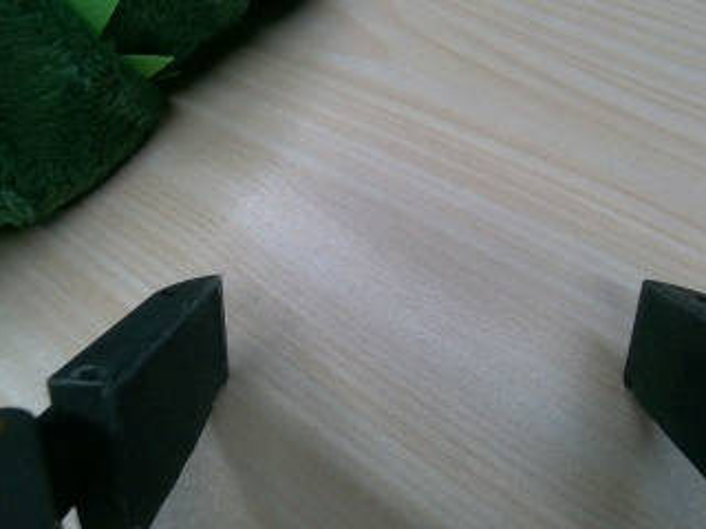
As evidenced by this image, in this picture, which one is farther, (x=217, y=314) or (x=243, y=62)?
(x=243, y=62)

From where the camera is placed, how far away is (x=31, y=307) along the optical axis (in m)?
0.11

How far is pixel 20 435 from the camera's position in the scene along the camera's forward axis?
0.174 feet

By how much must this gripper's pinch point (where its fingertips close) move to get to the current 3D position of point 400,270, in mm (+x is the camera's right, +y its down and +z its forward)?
(-4, -5, 2)

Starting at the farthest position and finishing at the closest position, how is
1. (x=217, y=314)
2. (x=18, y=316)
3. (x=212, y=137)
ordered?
(x=212, y=137) > (x=18, y=316) > (x=217, y=314)

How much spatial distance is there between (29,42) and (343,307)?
0.09 metres

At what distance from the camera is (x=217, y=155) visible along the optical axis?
13.3cm

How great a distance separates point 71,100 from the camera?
11.5 cm

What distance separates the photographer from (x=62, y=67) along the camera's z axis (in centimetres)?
11.1

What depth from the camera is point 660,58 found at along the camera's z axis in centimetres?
14.4

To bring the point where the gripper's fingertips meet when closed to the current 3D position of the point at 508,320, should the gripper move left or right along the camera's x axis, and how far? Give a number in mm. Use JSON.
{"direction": "right", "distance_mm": 20}

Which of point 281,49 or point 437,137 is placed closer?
point 437,137

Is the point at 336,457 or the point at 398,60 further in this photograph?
the point at 398,60

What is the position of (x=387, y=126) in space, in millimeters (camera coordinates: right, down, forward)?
(10, -39, 135)

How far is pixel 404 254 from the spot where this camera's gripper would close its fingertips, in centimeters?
1.0

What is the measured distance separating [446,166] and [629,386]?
6.9cm

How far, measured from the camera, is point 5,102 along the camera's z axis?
0.11 meters

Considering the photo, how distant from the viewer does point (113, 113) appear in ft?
0.41

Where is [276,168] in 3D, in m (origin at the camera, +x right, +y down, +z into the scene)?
(-0.020, -0.026, 0.130)

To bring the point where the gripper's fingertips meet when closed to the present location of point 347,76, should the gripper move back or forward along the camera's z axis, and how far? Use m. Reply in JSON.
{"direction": "forward", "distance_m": 0.034}

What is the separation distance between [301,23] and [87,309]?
110 millimetres

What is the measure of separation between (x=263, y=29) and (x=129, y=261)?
8.9cm

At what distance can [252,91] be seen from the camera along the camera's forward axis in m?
0.14

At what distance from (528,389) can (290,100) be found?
0.10m

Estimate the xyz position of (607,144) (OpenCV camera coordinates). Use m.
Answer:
(0.071, -0.033, 0.129)

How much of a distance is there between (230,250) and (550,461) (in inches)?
3.35

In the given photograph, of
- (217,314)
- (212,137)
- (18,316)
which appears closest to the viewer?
(217,314)
